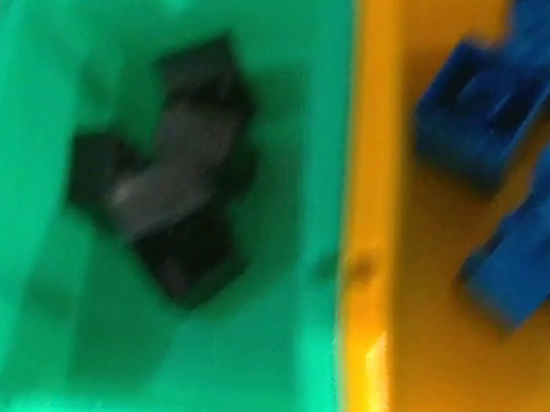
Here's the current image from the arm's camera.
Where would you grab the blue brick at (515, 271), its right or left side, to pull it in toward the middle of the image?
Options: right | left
left
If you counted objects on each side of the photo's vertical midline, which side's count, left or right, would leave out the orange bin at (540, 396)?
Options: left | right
left
